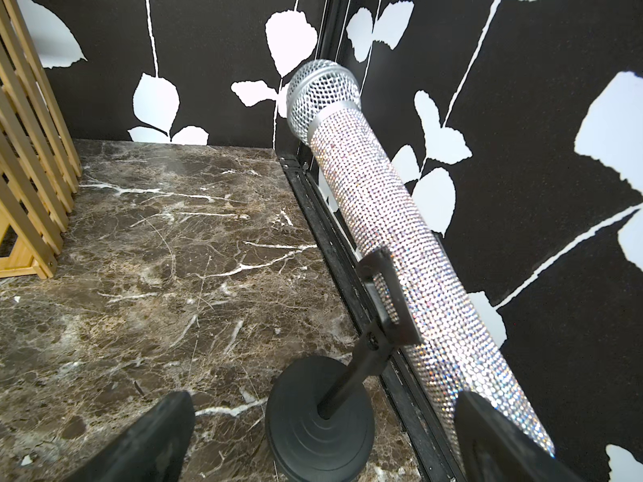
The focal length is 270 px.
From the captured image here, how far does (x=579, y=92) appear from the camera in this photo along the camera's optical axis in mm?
223

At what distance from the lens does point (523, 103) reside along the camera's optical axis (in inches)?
10.20

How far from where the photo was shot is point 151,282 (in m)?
0.333

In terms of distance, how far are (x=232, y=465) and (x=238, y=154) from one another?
507 millimetres

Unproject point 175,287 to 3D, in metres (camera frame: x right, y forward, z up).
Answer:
(-0.184, 0.336, -0.055)

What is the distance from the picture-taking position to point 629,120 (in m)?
0.200

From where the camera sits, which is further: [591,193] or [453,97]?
[453,97]

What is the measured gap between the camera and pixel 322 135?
167 mm

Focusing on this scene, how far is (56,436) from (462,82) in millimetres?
505

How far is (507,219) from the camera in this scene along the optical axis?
0.279 metres

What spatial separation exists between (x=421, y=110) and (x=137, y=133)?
514 millimetres

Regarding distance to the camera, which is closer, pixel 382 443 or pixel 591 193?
pixel 591 193

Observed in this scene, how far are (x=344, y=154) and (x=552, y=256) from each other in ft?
0.741

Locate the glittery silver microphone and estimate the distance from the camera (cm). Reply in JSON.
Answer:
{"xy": [376, 209], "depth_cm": 14.4}

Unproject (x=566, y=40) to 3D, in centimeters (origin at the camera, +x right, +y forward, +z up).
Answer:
(20.3, 22.8, 15.5)

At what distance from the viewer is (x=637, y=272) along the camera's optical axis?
20.1 cm

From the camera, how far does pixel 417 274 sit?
131 mm

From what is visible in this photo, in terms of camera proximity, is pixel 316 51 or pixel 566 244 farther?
pixel 316 51
